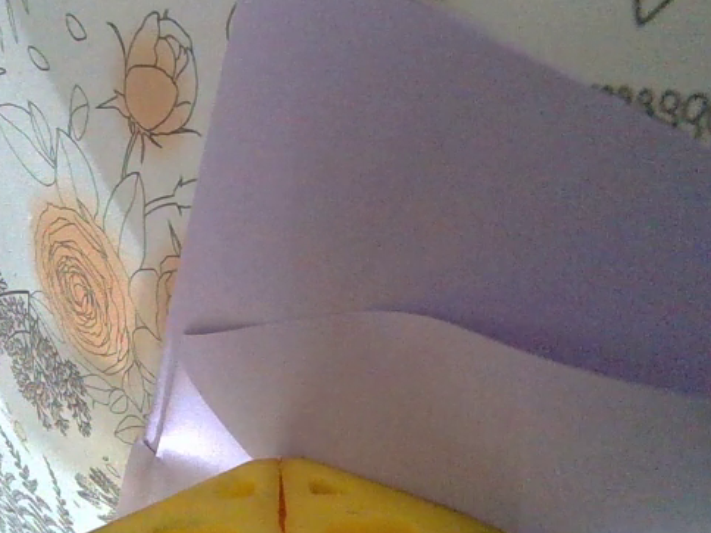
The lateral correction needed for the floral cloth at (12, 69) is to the left.
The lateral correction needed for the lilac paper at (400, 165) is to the right.
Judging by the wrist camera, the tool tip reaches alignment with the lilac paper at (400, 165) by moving up.
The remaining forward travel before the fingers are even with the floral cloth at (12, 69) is 2.0 inches.
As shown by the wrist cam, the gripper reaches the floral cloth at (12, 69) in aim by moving up.
